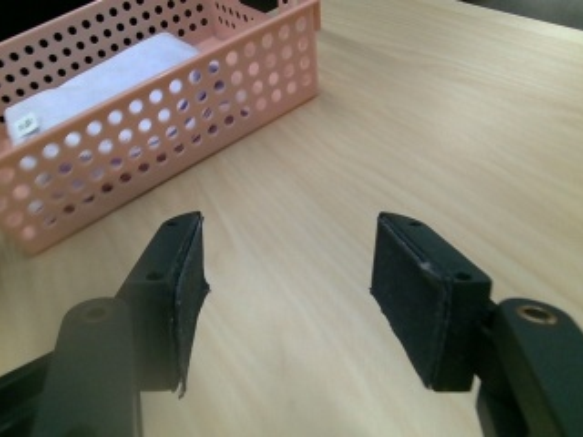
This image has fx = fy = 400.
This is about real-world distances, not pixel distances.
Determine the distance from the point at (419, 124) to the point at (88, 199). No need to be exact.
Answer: 0.25 m.
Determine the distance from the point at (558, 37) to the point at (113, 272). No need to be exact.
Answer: 0.40 m.
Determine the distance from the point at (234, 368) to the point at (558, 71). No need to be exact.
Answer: 0.32 m.
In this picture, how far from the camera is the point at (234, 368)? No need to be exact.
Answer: 0.20 m.
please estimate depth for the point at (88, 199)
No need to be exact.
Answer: 0.28 m.
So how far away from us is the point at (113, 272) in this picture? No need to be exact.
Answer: 0.25 m.
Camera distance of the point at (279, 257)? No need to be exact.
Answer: 0.24 m.
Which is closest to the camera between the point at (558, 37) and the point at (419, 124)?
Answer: The point at (419, 124).
